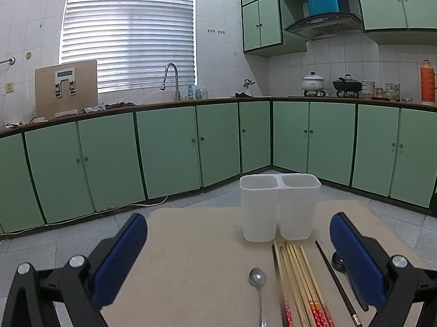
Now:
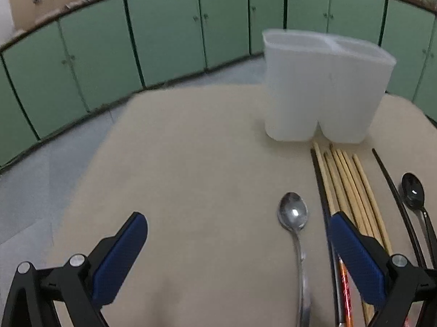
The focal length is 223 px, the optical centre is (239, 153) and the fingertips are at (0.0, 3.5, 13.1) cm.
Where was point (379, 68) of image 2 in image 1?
[310, 191]
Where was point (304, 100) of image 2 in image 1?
[262, 217]
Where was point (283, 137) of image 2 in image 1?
[254, 239]
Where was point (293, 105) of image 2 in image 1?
[256, 220]
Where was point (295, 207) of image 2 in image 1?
[258, 274]
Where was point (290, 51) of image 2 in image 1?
[253, 190]
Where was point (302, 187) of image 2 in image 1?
[264, 265]
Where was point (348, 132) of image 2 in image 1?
[297, 233]
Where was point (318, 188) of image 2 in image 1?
[274, 266]
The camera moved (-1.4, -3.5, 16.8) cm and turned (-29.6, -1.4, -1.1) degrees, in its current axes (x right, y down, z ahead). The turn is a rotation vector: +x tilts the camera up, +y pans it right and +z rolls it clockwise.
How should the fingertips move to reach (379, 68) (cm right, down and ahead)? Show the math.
Same point in image 1: (310, 191)
Lens distortion: too large to triangulate
Estimated depth: about 18.5 cm
Right of the camera: about 14.5 cm
Down from the camera: about -8.9 cm
From the fingertips = (right, down, depth) - fingertips = (14.5, -8.9, 18.5) - (0.0, 3.5, 13.1) = (14.5, -12.4, 5.4) cm
Is that point where the fingertips would close? no
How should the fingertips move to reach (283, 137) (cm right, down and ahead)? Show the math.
Same point in image 1: (254, 239)
Lens distortion: small
Corrected for the turn = (254, 239) rotated by (29.6, 1.4, 1.1) degrees = (258, 120)
Parallax in x = 258 - 283 = -25 px
Pixels from centre = 258 - 239 = 19 px
Depth = (focal length * move right - pixels from centre * move ahead) / parallax = (223 * (-1.4) - 19 * 16.8) / (-25) = (-312.2 - 319.2) / (-25) = -631.4 / (-25) = 25.3 cm
Right of the camera = (x - centre x) * depth / focal length = (283 - 239) * 25.3 / 223 = 5.0 cm
Down from the camera = (y - centre y) * depth / focal length = (137 - 153) * 25.3 / 223 = -1.8 cm
From the fingertips = (right, down, depth) - fingertips = (5.0, -1.8, 25.3) - (0.0, 3.5, 13.1) = (5.0, -5.3, 12.2) cm
Is that point where the fingertips would close? no
